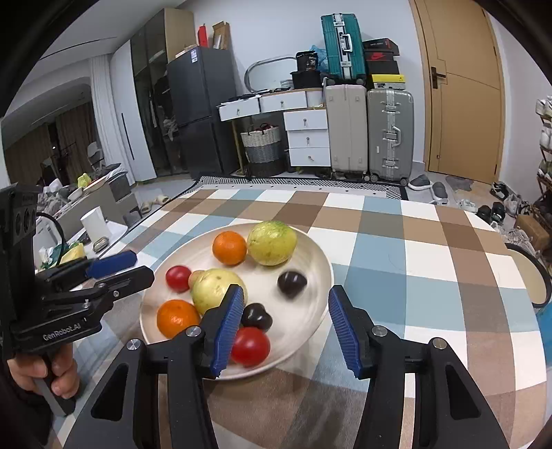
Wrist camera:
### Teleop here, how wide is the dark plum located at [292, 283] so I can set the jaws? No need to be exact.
Around 3 centimeters across.

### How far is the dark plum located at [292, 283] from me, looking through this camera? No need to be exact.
I'd estimate 20 centimeters.

